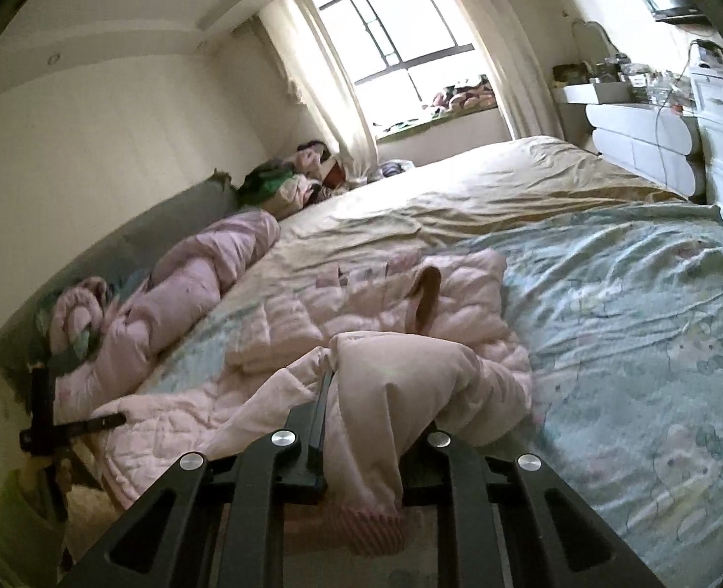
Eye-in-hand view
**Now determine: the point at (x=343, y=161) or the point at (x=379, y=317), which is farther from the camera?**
point at (x=343, y=161)

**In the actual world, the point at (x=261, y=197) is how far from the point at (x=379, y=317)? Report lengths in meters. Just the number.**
1.95

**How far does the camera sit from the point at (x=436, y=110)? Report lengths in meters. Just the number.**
2.39

